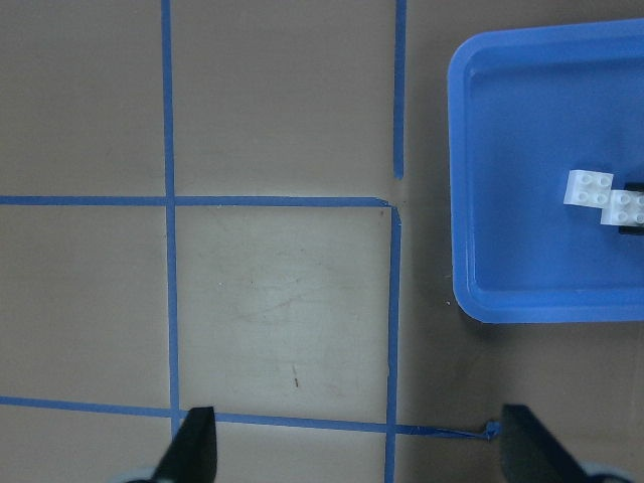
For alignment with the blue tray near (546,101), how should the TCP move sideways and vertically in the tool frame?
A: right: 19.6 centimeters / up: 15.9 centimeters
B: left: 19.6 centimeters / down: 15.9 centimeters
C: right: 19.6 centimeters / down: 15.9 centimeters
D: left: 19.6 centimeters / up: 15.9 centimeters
A
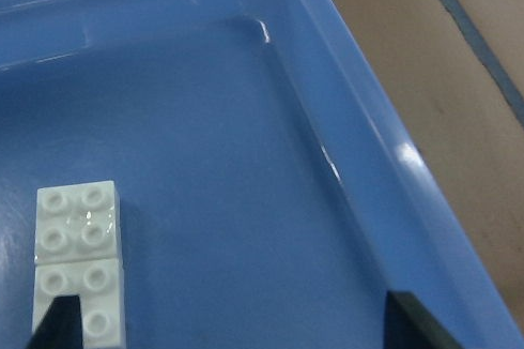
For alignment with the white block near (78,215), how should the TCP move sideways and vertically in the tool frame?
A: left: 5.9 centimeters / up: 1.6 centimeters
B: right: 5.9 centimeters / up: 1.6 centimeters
A
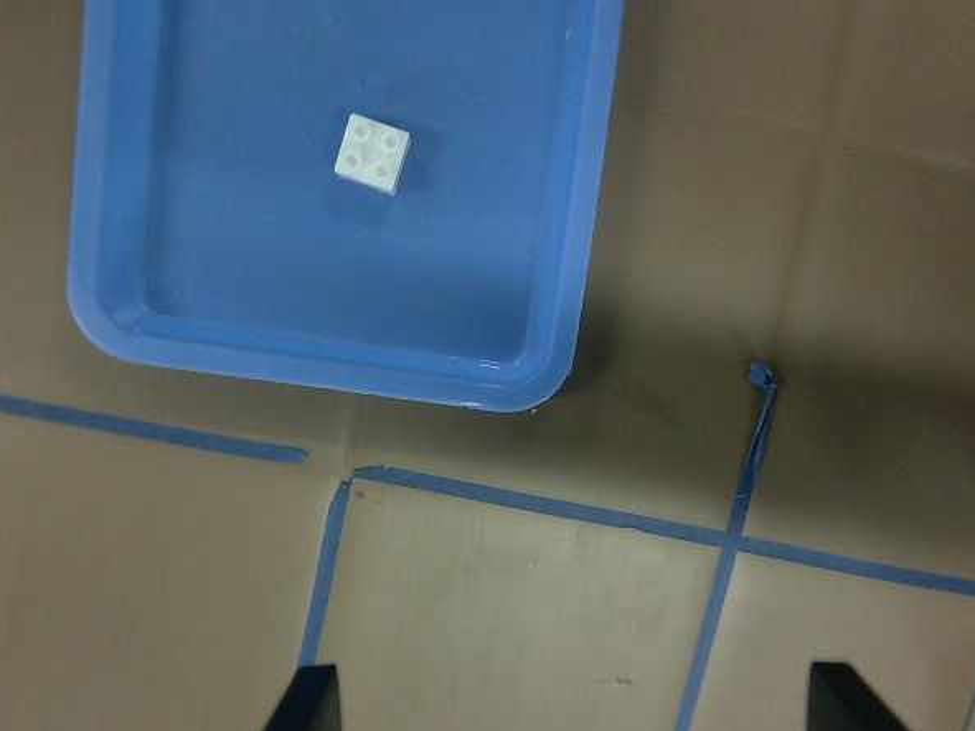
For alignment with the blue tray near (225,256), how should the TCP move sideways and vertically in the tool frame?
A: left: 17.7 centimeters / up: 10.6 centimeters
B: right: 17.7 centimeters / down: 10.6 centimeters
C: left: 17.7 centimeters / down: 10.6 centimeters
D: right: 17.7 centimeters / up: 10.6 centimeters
A
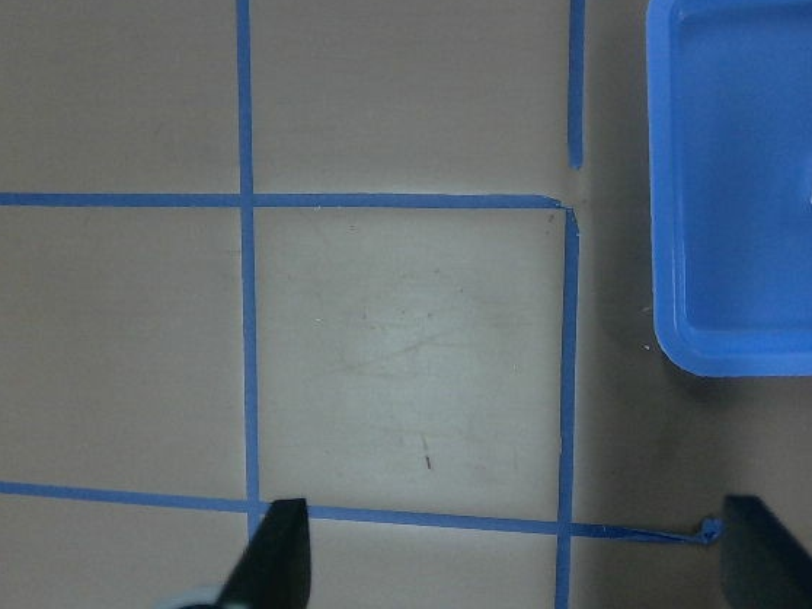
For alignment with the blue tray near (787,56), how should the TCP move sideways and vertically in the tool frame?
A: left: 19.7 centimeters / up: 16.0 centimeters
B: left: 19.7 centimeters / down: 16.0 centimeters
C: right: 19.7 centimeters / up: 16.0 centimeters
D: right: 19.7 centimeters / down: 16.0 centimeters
C
